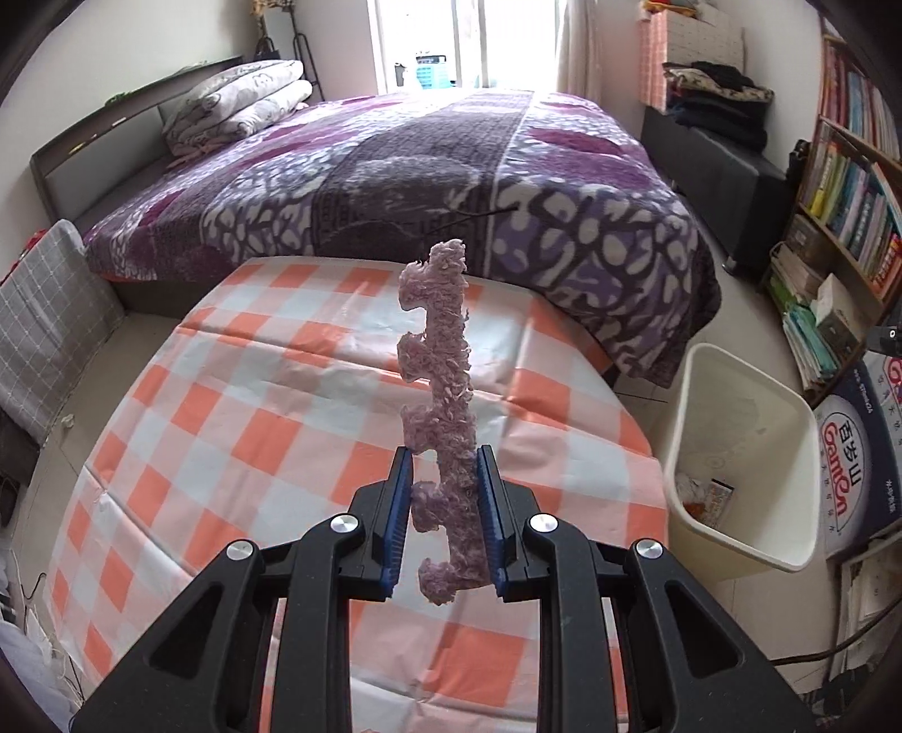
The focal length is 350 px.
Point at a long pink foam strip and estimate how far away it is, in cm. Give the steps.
Location: (440, 389)
Edge pixels: (402, 425), (474, 420)
Apparent size = √((474 - 402)² + (425 - 420)²) = 72 px
Physical size ≈ 2.7 cm
Distance from the camera = focal length · physical size / apparent size = 350 · 2.7 / 72 = 13.1 cm
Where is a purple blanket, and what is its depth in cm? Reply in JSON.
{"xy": [423, 169], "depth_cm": 41.4}
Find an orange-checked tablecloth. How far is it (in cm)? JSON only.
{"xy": [271, 440], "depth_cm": 27.7}
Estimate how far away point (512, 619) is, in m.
0.183
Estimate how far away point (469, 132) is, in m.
0.533
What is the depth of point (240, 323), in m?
0.363
